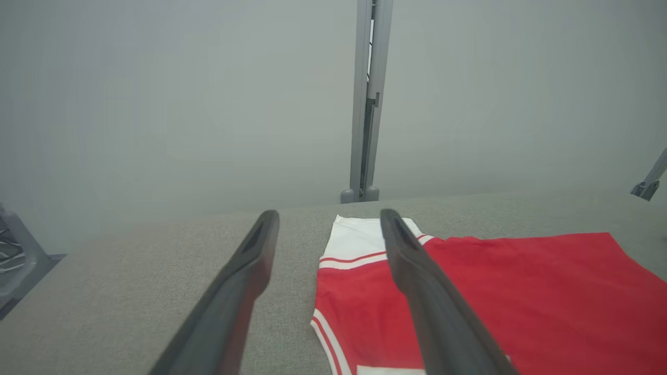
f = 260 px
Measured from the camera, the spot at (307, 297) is 0.272 m away.
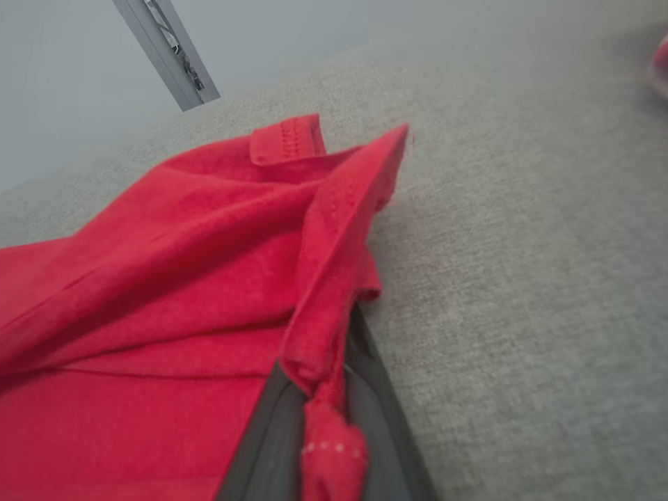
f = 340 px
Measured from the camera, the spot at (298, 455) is 0.058 m away.
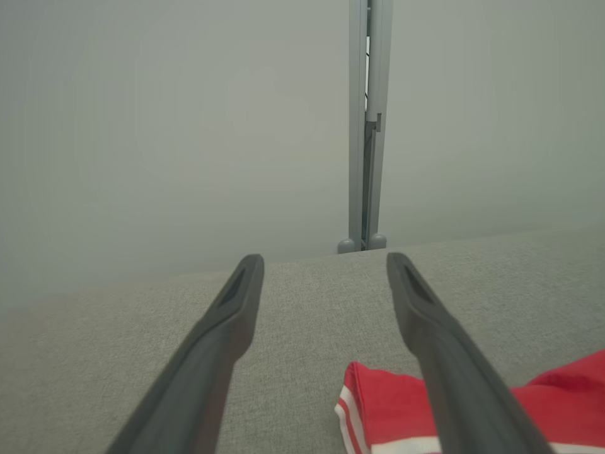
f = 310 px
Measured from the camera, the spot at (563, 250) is 0.354 m away.
